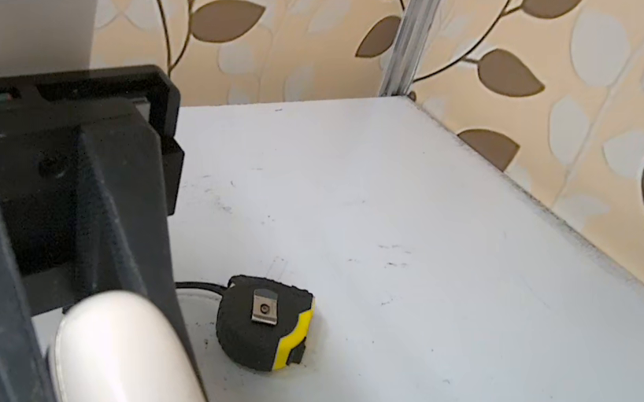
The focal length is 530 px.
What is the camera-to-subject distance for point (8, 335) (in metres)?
0.10

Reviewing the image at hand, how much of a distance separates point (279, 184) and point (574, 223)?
383 mm

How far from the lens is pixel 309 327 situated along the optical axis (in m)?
0.44

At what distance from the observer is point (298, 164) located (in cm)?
64.4

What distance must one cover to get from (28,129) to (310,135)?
0.59 meters

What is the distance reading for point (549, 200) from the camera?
29.49 inches

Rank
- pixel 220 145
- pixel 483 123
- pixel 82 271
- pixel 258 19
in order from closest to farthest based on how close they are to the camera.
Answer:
pixel 82 271
pixel 220 145
pixel 258 19
pixel 483 123

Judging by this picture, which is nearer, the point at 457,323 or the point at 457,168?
the point at 457,323

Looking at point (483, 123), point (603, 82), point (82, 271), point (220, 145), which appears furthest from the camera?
point (483, 123)

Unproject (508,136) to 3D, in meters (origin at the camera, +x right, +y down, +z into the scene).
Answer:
(0.250, -0.083, 0.790)

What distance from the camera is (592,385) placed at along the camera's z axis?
1.607 ft

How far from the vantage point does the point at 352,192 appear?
62.6 cm

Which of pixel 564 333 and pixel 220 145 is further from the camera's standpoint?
pixel 220 145

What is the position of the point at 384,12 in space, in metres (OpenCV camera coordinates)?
(0.091, -0.276, 0.863)

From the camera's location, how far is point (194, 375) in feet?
0.33

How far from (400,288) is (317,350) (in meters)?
0.12

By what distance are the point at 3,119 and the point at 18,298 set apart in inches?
1.85

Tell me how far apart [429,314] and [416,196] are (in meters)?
0.19

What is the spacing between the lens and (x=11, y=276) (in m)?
0.10

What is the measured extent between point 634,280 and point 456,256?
0.20 meters

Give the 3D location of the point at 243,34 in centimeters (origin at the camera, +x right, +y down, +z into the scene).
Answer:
(-11.4, -22.2, 74.9)

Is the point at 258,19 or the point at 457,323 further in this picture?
the point at 258,19

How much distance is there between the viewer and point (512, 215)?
68.1 cm
